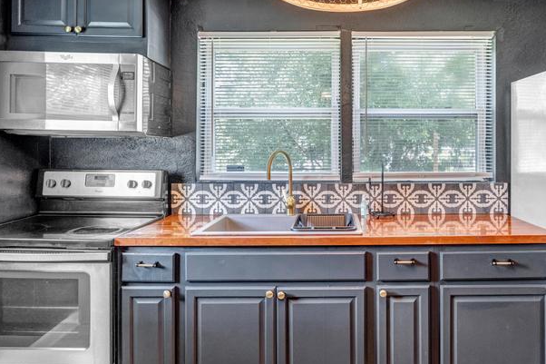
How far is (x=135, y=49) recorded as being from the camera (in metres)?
2.56

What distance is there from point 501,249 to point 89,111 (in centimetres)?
220

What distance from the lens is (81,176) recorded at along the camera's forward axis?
2923 mm

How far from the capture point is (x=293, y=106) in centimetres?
284

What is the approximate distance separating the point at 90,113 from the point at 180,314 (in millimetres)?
1143

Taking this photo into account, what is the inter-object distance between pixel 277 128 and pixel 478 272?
57.3 inches

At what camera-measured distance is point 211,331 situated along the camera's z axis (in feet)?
7.40

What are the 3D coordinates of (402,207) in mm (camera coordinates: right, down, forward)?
(809, 158, 2759)

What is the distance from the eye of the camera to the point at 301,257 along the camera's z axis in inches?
85.7

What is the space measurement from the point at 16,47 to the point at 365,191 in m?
2.08

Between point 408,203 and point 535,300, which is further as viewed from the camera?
point 408,203

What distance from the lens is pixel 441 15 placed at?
2.66 metres

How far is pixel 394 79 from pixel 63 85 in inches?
72.9

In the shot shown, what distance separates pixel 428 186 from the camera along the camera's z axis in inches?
107

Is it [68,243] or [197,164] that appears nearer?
[68,243]

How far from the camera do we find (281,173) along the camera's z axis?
9.40 feet

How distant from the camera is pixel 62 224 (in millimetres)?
2681

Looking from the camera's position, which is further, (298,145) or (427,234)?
(298,145)

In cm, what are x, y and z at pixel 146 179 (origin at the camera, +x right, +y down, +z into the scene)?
(-73, -2, 288)

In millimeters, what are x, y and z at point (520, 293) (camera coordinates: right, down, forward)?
(1177, 534, 2046)

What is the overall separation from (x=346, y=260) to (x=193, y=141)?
1311mm
